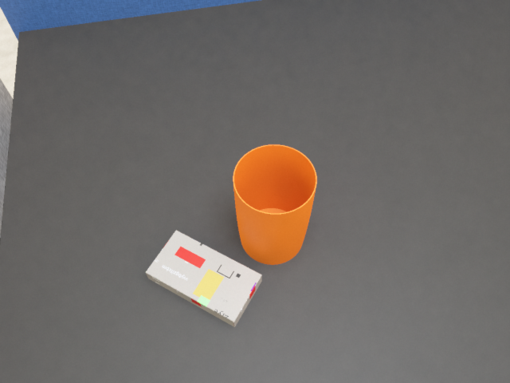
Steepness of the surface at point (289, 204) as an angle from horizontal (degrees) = 87
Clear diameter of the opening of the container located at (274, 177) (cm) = 10.4
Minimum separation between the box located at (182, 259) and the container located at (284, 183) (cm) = 2.3
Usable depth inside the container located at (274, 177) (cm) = 15.8
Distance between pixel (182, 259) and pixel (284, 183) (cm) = 18.6
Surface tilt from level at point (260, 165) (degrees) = 90
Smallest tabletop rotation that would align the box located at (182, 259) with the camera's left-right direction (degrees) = 29
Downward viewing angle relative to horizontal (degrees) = 58
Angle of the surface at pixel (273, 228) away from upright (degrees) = 0
